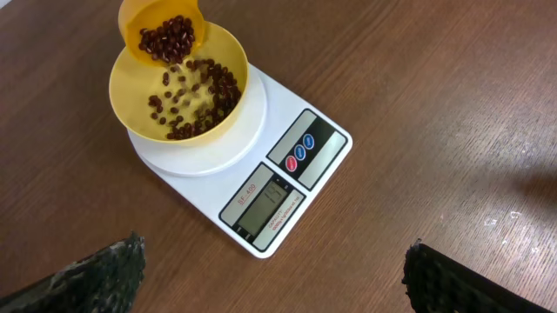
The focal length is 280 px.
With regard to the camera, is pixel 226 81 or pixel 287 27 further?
pixel 287 27

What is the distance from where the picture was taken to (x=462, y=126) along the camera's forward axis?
306mm

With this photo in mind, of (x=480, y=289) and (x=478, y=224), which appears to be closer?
(x=480, y=289)

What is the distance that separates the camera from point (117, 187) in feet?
0.988

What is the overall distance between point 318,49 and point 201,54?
0.142 m

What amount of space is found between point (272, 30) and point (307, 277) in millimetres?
287

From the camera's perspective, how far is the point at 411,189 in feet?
0.949

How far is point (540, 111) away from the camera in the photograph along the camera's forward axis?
0.309 metres

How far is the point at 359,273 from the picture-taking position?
26.8cm

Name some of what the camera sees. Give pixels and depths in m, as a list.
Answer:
- yellow scoop (165, 25): 0.220 m
- pale yellow bowl (122, 96): 0.246 m
- white scale (342, 142): 0.288 m

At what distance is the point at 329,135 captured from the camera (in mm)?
289

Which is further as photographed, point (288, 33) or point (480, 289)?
point (288, 33)

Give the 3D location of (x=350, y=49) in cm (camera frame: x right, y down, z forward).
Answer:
(8.5, -13.0, 33.9)

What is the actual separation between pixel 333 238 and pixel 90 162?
10.82 inches

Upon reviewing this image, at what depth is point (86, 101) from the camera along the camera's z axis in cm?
33.3

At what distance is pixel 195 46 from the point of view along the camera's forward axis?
0.805 feet

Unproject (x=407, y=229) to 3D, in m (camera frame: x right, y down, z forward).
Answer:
(0.127, 0.071, 0.278)

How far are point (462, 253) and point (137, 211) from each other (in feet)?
1.075
